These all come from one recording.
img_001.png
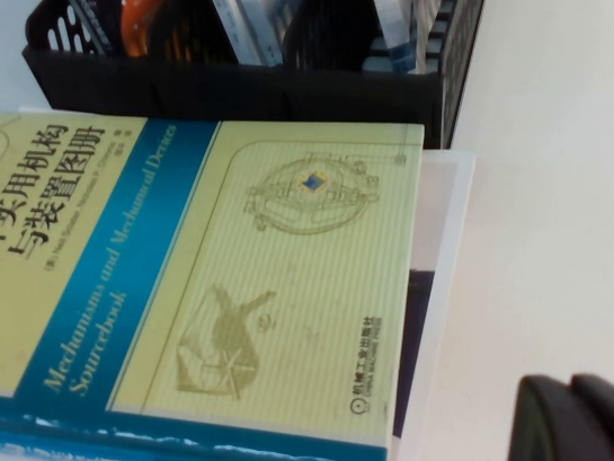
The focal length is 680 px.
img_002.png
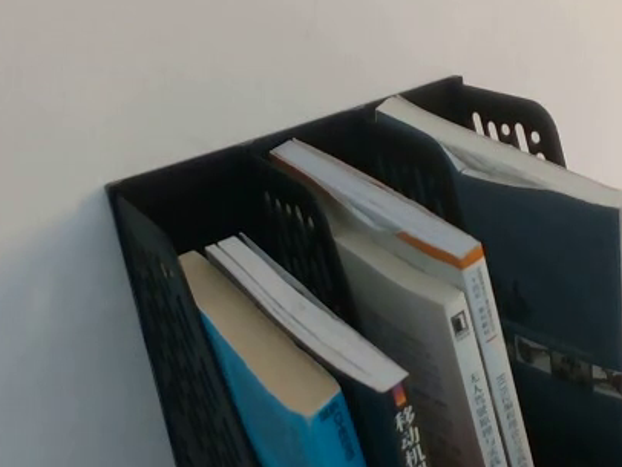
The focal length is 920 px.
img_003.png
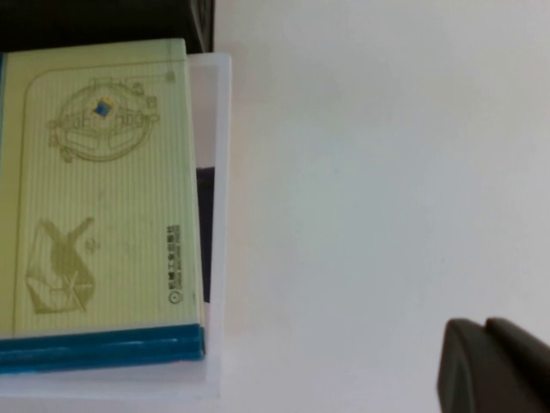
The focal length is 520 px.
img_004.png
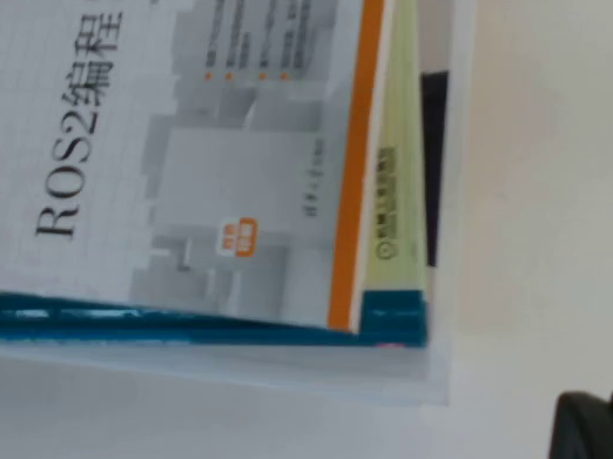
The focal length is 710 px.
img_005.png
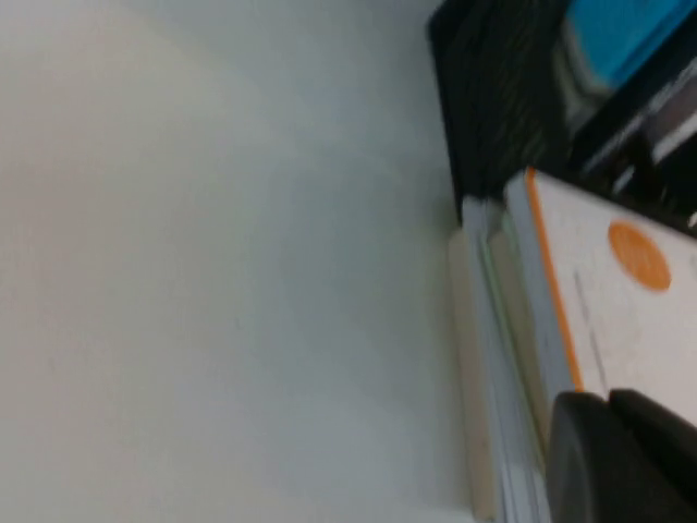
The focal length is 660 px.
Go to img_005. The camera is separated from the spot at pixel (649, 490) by 3 in.
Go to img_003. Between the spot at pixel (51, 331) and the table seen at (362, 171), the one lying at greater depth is the table seen at (362, 171).
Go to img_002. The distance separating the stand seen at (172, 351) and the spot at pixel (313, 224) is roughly 4 in.
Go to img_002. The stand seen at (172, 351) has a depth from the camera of 19 in.
